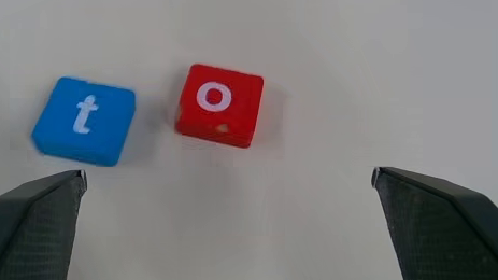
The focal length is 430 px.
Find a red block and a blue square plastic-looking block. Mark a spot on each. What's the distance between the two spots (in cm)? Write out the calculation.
Red block: pixel (219, 98), depth ≈ 16.4 cm
Blue square plastic-looking block: pixel (85, 120), depth ≈ 15.5 cm
Difference across the image ≈ 5.0 cm
Depth difference = 16.4 - 15.5 = 0.9 cm
Distance = √(difference across the image² + depth difference²) = √(5.0² + 0.9²) = 5.1 cm
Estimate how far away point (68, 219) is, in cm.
9.3
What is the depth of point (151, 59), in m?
0.183
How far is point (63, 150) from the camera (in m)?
0.151
